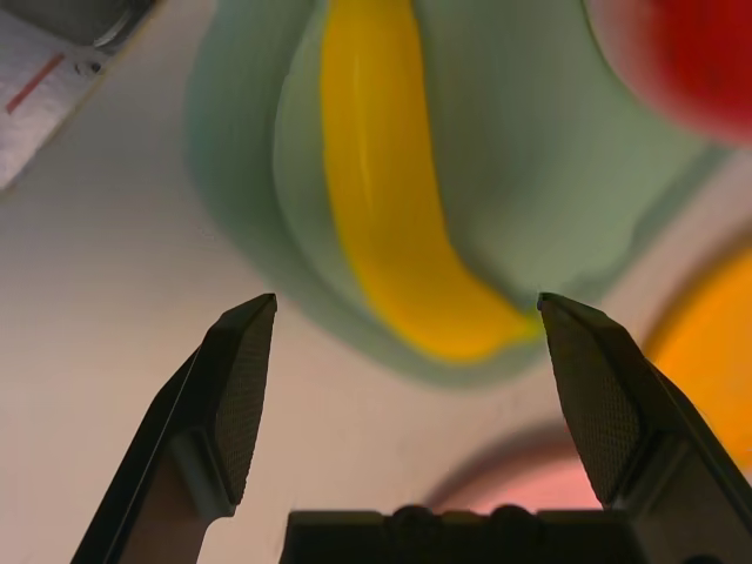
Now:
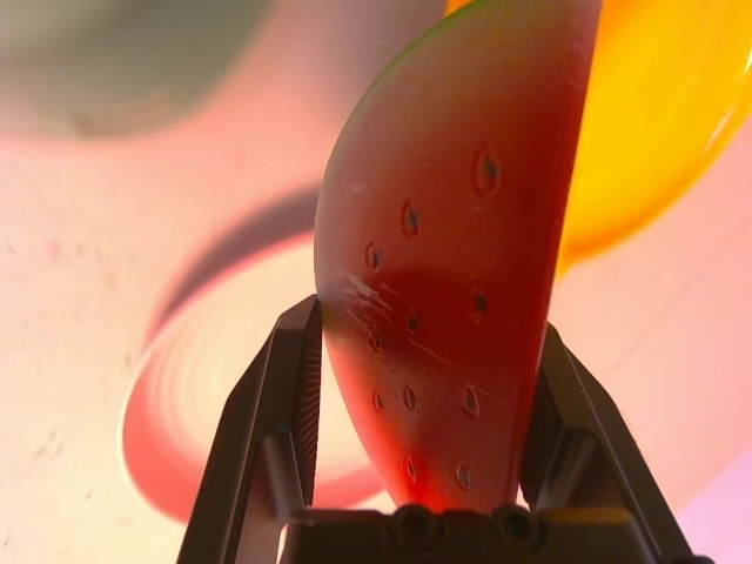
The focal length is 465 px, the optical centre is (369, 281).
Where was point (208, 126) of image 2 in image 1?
[505, 392]
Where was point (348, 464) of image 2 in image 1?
out of view
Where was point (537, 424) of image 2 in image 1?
on the gripper
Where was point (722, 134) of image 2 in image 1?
out of view
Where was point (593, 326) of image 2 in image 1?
out of view
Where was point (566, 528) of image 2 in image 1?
on the gripper
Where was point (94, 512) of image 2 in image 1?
out of view
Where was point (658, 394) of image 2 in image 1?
out of view
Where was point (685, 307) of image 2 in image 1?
out of view
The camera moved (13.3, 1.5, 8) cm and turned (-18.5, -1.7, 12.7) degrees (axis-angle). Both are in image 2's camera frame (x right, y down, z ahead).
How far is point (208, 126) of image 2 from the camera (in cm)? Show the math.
In image 1: (505, 392)
Lens distortion: small
Without the rotation = (505, 392) rotated by (18.5, 1.7, -12.7) degrees = (523, 207)
Parallax in x = 523 − 208 = 315 px
Pixels from centre = 523 − 369 = 154 px
Depth = (focal length × move right − pixels from centre × move ahead) / parallax = (465 × 13.3 − 154 × 8) / 315 = (6184.5 − 1232) / 315 = 4952.5 / 315 = 15.7 cm
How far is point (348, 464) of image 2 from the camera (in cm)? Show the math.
In image 1: out of view, so can't triangulate
Depth ≈ 28.6 cm
